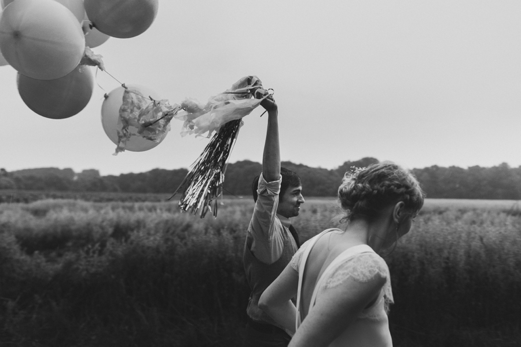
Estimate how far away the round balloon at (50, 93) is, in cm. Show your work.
Opposite edges: (18, 93), (94, 84)
True size: about 38.5 cm
Apparent size = sqrt((94 - 18)^2 + (93 - 84)^2) = 77 px
Focal length: about 420 px
Distance = focal length * true size / apparent size = 420 * 38.5 / 77 = 210.0 cm
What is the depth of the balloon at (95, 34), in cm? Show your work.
Opposite edges: (84, 15), (108, 39)
True size: about 19.0 cm
Apparent size = sqrt((108 - 84)^2 + (39 - 15)^2) = 34 px
Distance = focal length * true size / apparent size = 420 * 19.0 / 34 = 234.7 cm
